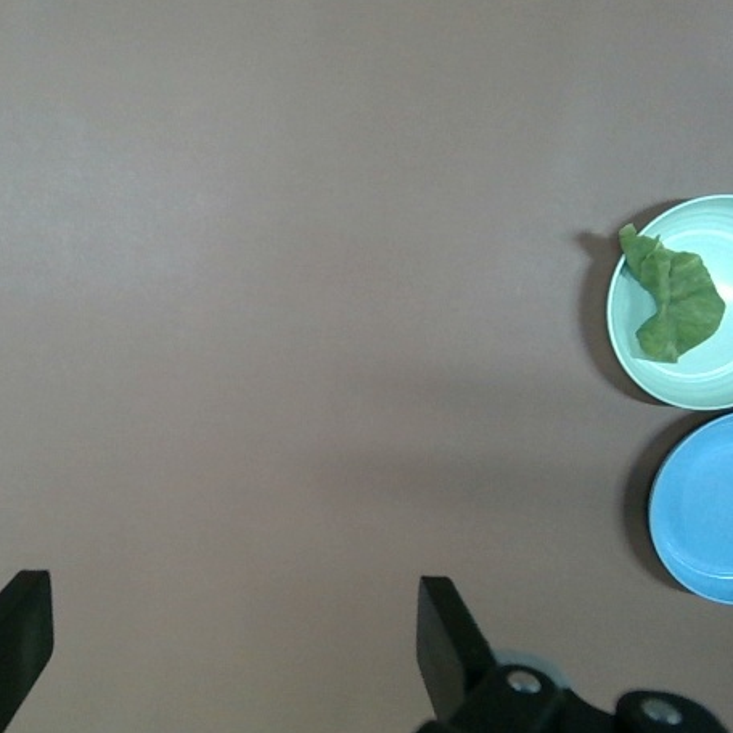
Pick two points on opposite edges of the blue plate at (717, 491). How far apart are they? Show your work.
Actual size ≈ 18.3 cm
Opposite edges: (716, 418), (716, 600)
Size in the image = 600 - 418 = 182 px
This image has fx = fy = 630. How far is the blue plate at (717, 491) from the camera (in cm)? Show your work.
Depth = focal length * actual size / size in the image = 630 * 18.3 / 182 = 63.3 cm
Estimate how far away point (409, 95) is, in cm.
57.5
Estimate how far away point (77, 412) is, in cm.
61.3
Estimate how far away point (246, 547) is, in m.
0.629
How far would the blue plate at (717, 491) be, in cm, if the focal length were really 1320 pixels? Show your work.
Depth = focal length * actual size / size in the image = 1320 * 18.3 / 182 = 132.7 cm
